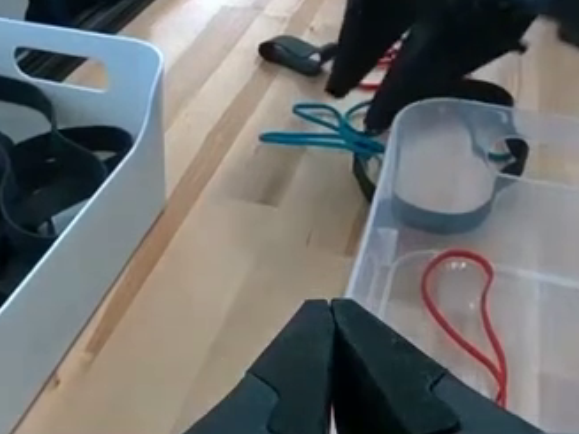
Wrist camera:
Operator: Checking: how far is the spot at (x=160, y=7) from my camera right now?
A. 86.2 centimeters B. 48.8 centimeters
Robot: B. 48.8 centimeters
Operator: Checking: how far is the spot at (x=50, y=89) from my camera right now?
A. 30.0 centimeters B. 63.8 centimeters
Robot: A. 30.0 centimeters
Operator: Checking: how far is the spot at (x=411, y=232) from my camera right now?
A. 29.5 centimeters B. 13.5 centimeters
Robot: A. 29.5 centimeters
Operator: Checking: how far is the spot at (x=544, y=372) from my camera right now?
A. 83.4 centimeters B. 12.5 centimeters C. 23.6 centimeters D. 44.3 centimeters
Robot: C. 23.6 centimeters
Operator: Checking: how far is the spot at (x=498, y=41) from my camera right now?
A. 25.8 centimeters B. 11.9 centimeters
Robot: A. 25.8 centimeters
